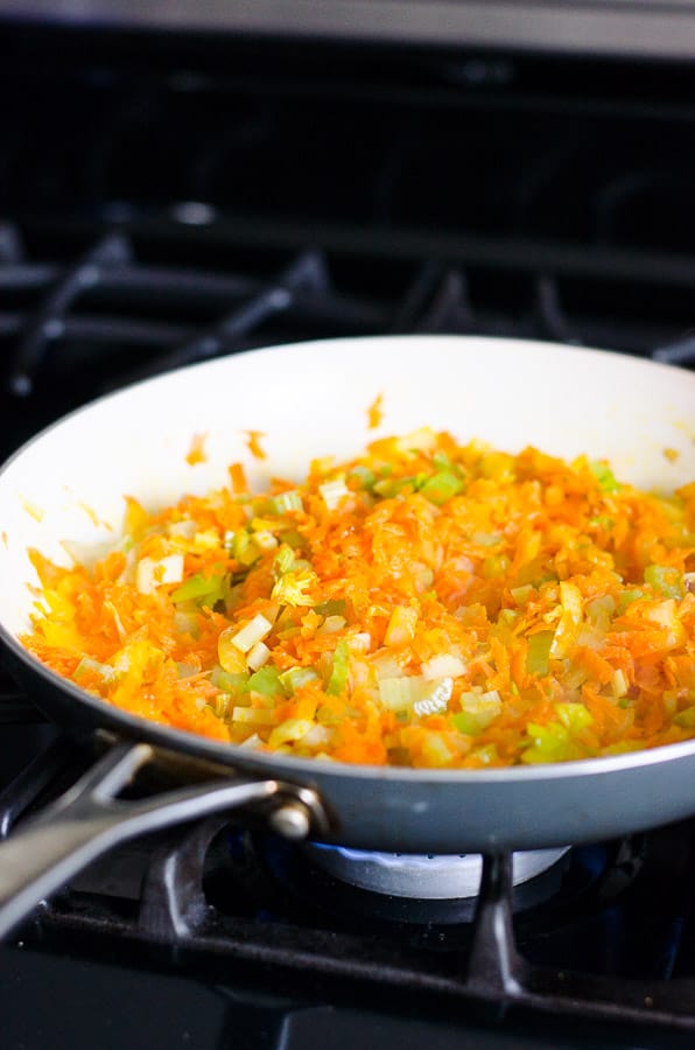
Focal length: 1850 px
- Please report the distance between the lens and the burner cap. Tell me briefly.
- Seen from the camera, the burner cap lies at a depth of 65 cm.
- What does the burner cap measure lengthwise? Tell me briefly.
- The span of the burner cap along its longest direction is 9 cm.
